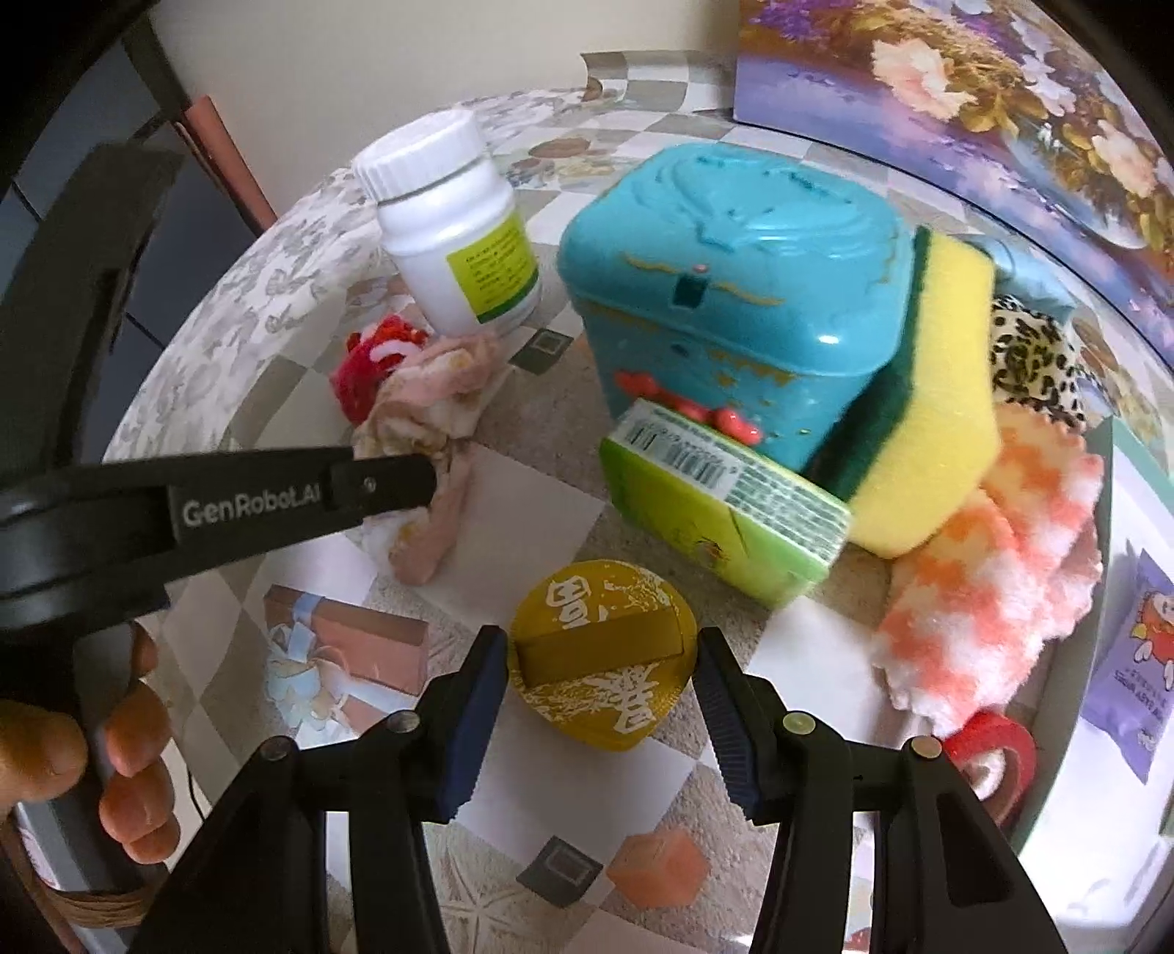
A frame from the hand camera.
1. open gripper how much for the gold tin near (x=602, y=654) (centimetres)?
That'd be about 5.0 centimetres.
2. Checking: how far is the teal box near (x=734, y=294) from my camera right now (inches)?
Roughly 2.9 inches.
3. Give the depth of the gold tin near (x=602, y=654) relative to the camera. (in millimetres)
111 millimetres, roughly.
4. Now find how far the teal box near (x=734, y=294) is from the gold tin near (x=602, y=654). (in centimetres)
Approximately 8.8 centimetres.
